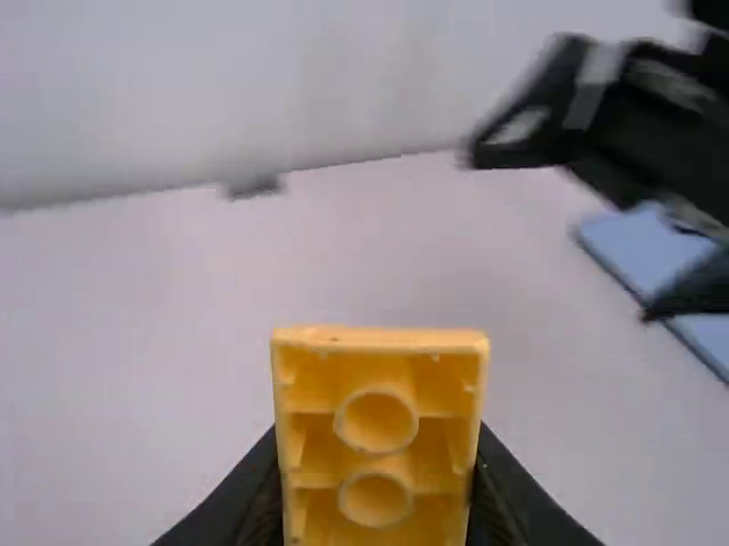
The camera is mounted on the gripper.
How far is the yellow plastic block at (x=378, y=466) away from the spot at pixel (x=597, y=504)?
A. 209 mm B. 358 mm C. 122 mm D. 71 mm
B. 358 mm
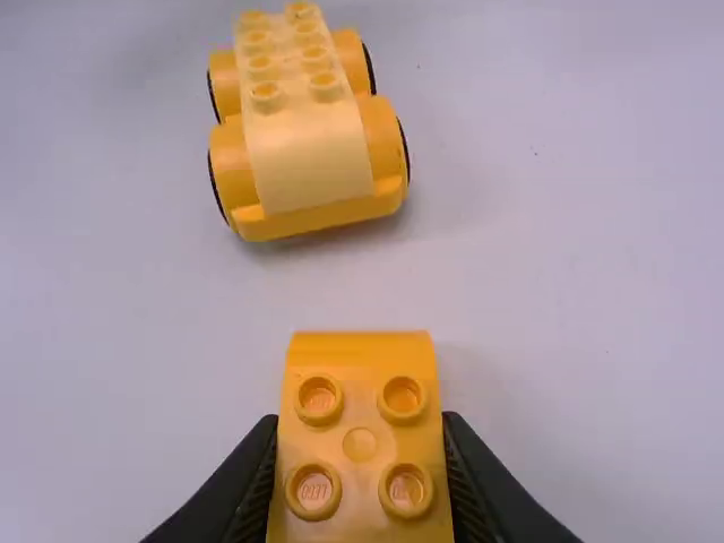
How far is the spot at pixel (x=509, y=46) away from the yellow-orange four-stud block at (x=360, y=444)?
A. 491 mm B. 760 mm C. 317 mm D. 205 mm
D. 205 mm
